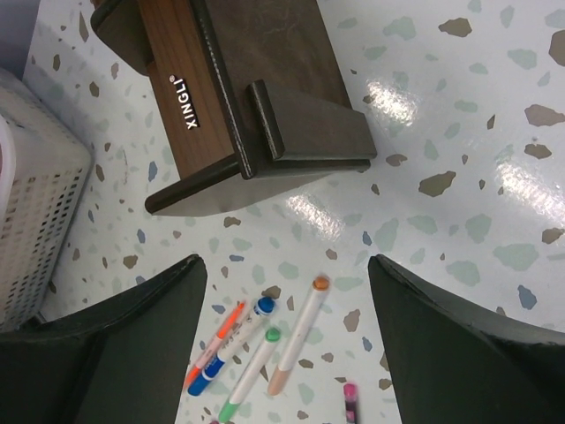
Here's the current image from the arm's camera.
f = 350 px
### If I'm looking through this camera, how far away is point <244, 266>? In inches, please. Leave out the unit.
12.6

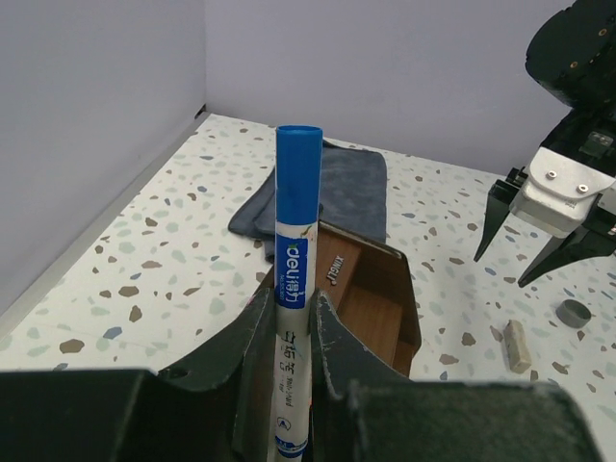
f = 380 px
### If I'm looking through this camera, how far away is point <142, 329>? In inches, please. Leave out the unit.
13.6

